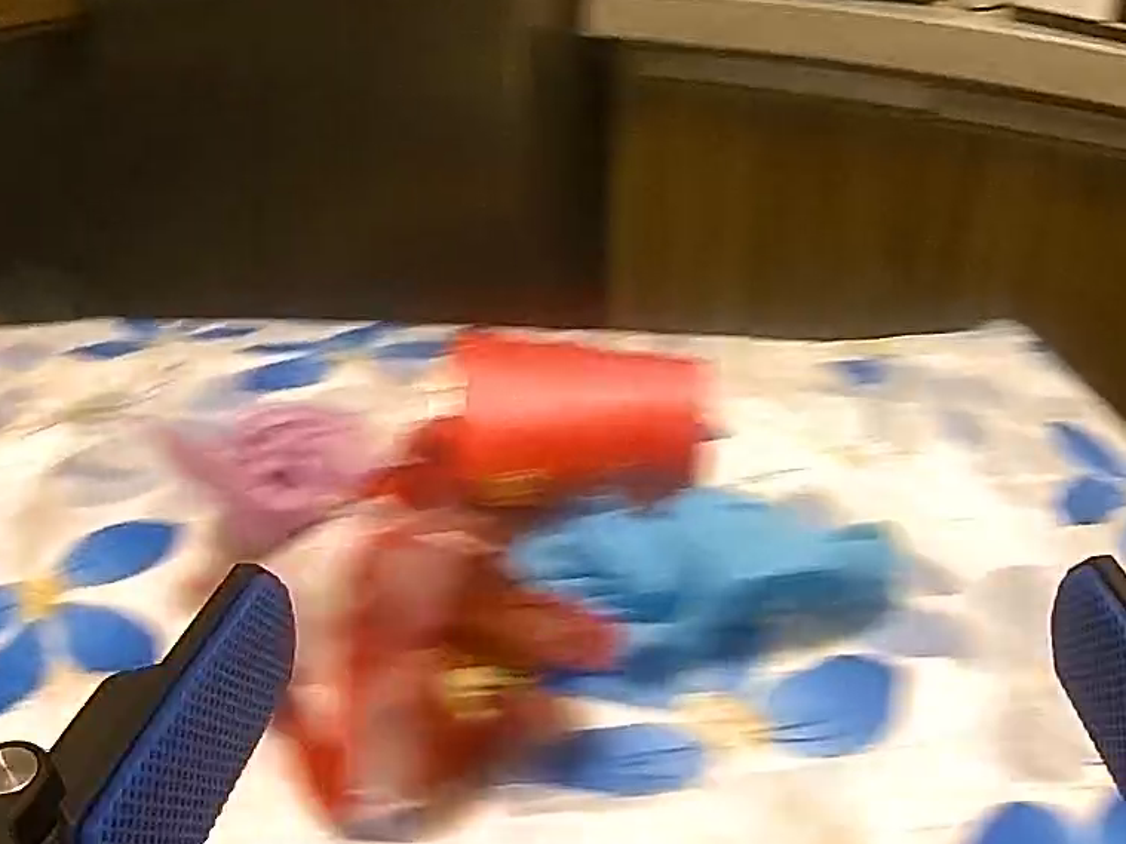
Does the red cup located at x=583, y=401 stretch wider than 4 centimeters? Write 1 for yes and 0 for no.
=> 1
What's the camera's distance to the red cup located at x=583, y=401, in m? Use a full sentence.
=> In camera coordinates, the red cup located at x=583, y=401 has a depth of 0.284 meters.
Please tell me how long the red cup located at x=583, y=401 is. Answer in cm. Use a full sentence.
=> A ruler laid along the red cup located at x=583, y=401 would read about 8.3 centimeters.
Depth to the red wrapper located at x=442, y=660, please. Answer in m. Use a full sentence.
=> The range from the camera to the red wrapper located at x=442, y=660 is 0.202 meters.
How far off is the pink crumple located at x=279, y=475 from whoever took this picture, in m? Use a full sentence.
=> Measured from the camera, the pink crumple located at x=279, y=475 is 0.275 meters away.
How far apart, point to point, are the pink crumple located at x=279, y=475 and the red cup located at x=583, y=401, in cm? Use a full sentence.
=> The distance separating the pink crumple located at x=279, y=475 and the red cup located at x=583, y=401 is roughly 10.3 centimeters.
